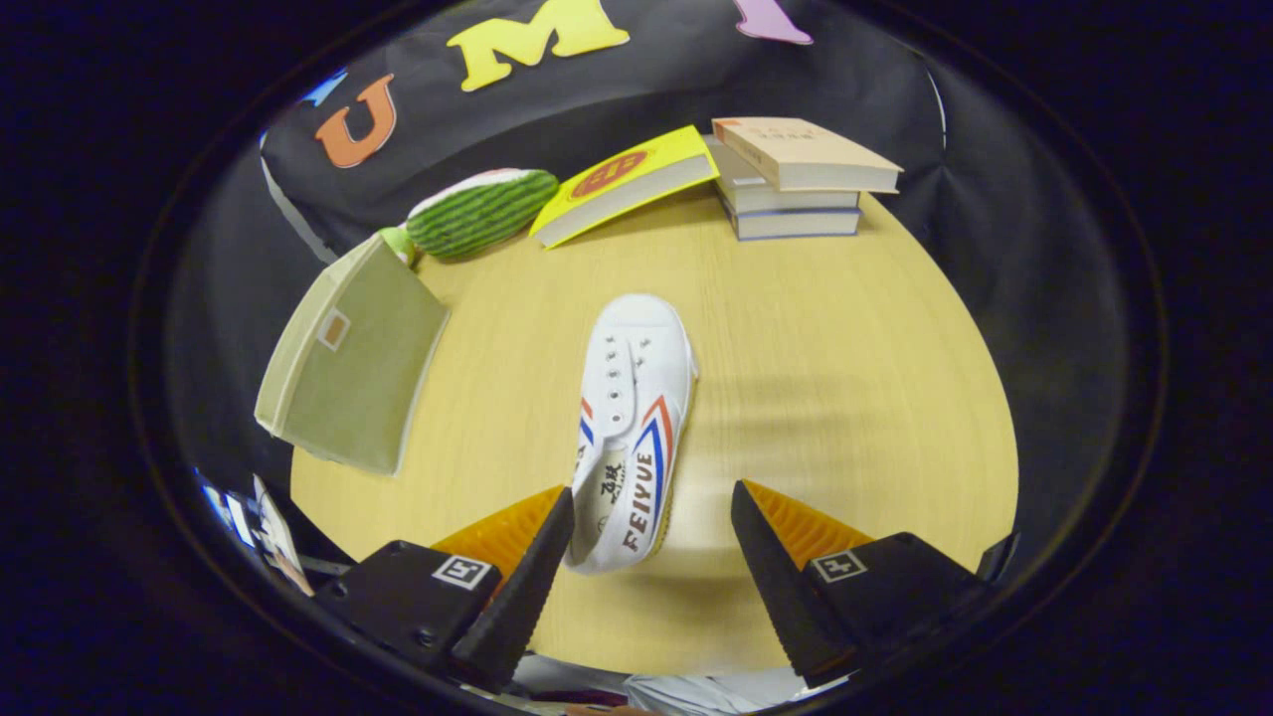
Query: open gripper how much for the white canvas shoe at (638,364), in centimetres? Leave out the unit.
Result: 6.4
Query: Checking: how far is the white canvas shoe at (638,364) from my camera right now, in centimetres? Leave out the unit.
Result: 22.1
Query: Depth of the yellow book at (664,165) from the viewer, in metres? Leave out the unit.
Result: 0.291
